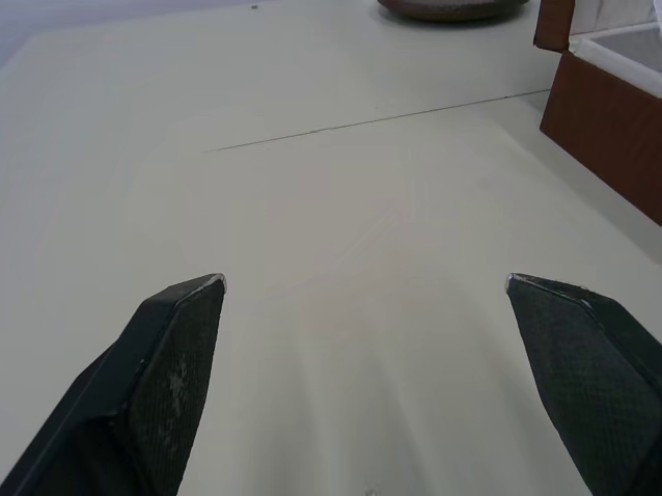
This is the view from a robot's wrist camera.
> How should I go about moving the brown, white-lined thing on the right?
Grip it gently by its outer brown sides and keep it level so that nothing inside can spill.
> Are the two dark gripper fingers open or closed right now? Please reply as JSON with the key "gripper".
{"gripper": "open"}
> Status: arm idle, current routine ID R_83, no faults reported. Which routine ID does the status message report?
Routine ID R_83
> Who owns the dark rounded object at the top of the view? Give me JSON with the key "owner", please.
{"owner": "cannot tell from the photo"}
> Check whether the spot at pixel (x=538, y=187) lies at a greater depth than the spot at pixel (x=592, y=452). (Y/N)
Y
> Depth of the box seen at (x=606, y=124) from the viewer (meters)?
0.220 m
